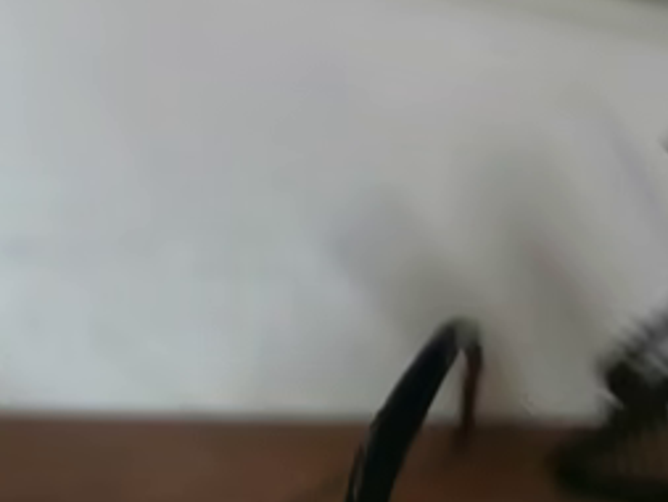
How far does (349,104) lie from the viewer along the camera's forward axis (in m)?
0.535

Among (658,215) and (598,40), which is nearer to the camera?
(598,40)

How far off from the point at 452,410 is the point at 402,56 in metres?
0.330

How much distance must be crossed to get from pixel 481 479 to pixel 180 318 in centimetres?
27.7

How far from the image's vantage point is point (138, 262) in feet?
1.868

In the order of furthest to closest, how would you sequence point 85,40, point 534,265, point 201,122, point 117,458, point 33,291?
point 534,265 → point 117,458 → point 33,291 → point 201,122 → point 85,40

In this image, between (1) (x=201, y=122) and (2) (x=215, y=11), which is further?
(1) (x=201, y=122)

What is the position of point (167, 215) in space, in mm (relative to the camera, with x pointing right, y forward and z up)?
(-106, 553, 22)

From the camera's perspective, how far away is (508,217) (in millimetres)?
616

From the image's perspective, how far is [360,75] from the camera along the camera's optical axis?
0.526 m

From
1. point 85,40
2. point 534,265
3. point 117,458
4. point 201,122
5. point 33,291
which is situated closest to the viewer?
point 85,40

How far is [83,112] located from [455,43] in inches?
8.89

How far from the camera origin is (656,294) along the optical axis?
700mm

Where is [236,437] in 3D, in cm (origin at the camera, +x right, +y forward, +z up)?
(-7.4, 65.6, -14.3)

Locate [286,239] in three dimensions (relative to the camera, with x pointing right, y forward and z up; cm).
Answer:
(-3.2, 58.4, 0.8)

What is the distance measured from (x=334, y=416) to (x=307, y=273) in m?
0.153

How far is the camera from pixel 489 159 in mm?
584

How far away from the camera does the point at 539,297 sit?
671mm

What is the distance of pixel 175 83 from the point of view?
1.648 feet

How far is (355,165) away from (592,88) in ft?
0.546

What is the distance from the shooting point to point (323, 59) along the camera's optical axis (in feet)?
1.689

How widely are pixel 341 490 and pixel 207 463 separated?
0.336ft

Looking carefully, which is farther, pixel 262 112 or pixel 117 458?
pixel 117 458
